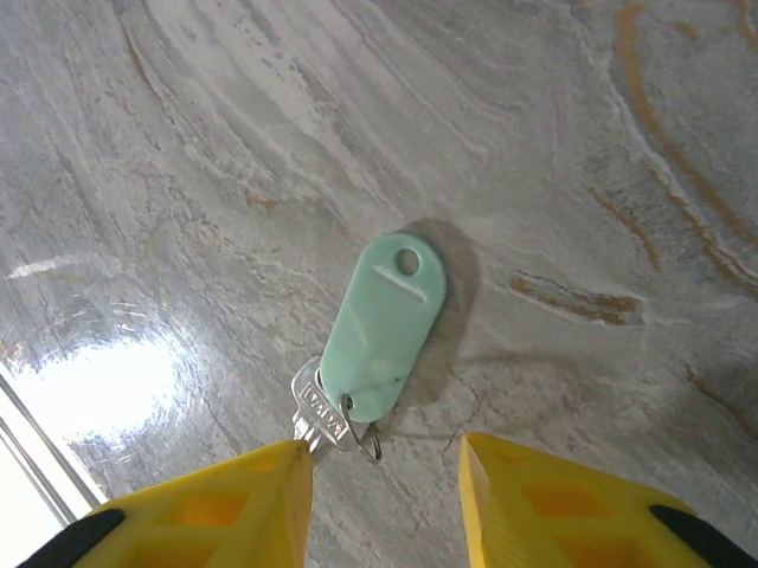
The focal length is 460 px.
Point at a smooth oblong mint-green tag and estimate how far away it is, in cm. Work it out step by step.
Location: (391, 307)
Endpoints: (338, 310), (423, 344)
Apparent size = sqrt((423 - 338)**2 + (344 - 310)**2) = 92 px
Actual size ~ 2.2 cm
Distance = focal length * actual size / apparent size = 460 * 2.2 / 92 = 11.0 cm
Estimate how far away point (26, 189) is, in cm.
18.5
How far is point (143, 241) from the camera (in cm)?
15.2
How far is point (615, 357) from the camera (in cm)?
8.6
